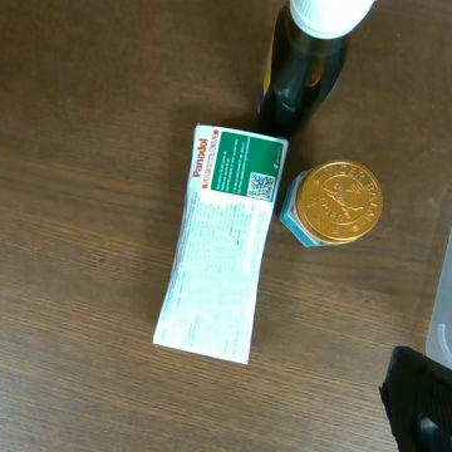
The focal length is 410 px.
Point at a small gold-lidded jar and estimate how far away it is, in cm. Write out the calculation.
Position in the image: (334, 199)
Edge pixels: (332, 162), (332, 244)
Apparent size = 244 − 162 = 82 px
Real size ≈ 3.9 cm
Depth = focal length × real size ÷ apparent size = 410 × 3.9 ÷ 82 = 19.5 cm
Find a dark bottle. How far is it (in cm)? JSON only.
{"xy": [314, 24], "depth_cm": 15.0}
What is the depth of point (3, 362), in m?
0.246
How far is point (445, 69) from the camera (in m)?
0.246
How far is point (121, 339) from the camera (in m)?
0.243
